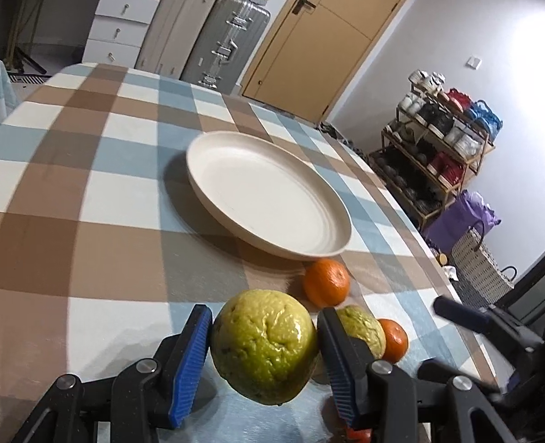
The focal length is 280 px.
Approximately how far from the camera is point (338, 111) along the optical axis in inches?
101.72

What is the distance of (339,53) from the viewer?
84.58 inches

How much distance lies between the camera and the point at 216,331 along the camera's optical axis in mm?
109

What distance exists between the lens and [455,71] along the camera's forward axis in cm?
155.0

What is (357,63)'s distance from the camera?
7.422 feet

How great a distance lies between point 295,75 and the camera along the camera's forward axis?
222.5cm

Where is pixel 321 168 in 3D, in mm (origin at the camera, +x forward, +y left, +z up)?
(476, -85, 91)

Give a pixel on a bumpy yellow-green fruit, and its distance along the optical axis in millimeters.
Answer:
(263, 346), 100 millimeters

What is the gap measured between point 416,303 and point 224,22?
1.652 metres

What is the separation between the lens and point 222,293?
0.633ft

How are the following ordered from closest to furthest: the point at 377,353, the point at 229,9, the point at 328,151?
the point at 377,353 < the point at 328,151 < the point at 229,9

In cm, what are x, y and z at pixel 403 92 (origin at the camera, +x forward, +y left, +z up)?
(196.3, -107.4, 107.7)

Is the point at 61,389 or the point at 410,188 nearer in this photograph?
the point at 61,389

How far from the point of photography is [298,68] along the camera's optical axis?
7.146 feet

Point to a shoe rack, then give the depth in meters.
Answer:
(441,145), 1.510 meters

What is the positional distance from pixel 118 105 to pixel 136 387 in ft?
1.183

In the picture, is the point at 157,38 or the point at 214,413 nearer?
the point at 214,413

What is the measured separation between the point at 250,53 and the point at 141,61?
2.146 ft

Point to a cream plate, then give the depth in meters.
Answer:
(272, 195), 0.318 meters

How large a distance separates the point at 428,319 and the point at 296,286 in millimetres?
208
